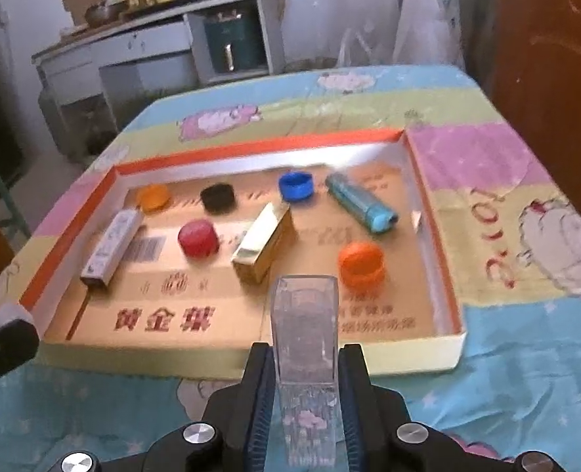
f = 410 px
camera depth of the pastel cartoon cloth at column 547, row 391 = 17cm
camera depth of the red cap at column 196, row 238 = 30cm
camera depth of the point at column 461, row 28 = 133cm
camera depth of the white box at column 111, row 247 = 31cm
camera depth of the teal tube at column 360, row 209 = 29cm
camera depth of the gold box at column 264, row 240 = 27cm
